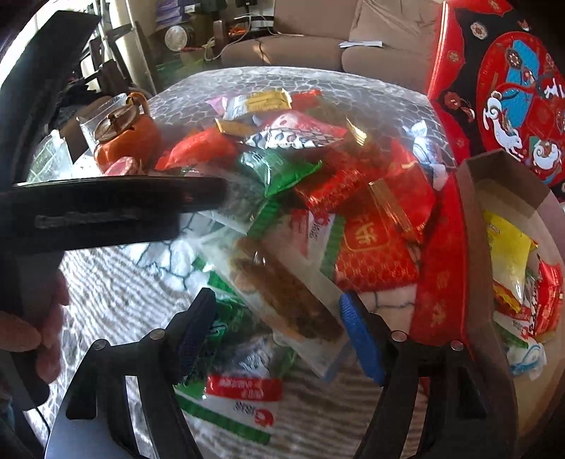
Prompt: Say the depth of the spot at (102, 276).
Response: 5.7 inches

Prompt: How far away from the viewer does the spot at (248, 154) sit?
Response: 5.9 inches

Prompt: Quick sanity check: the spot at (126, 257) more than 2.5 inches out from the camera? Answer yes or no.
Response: yes

